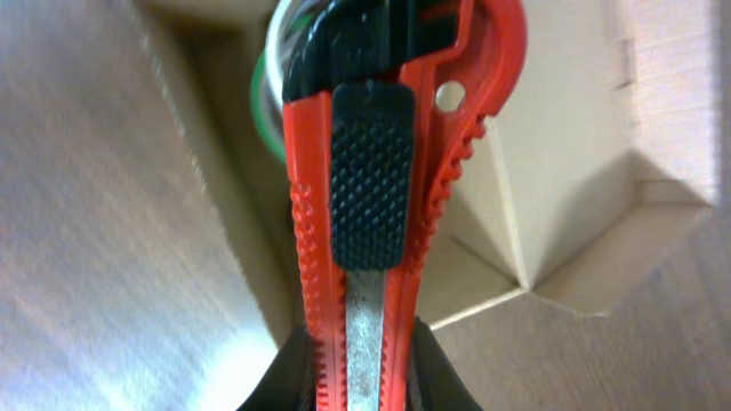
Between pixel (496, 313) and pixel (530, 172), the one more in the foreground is pixel (530, 172).
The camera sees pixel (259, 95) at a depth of 198 mm.
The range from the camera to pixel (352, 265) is 73 mm.
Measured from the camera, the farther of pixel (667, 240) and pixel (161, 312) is pixel (161, 312).
